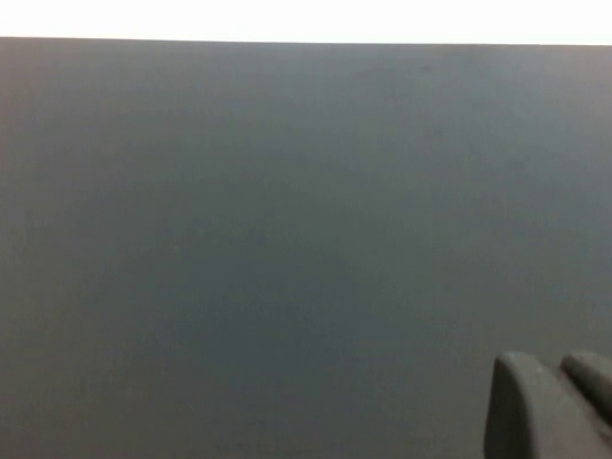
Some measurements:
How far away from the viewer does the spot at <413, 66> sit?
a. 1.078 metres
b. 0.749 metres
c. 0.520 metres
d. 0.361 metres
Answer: c. 0.520 metres
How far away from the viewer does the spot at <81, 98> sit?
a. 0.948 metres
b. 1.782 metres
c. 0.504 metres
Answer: c. 0.504 metres
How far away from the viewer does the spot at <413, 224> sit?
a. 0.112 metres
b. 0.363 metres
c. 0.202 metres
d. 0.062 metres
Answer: b. 0.363 metres
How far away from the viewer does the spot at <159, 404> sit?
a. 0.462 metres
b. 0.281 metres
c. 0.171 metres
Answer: b. 0.281 metres
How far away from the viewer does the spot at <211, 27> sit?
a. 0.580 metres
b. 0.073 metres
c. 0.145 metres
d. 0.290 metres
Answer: a. 0.580 metres
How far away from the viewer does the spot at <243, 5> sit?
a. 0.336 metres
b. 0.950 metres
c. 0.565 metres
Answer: c. 0.565 metres
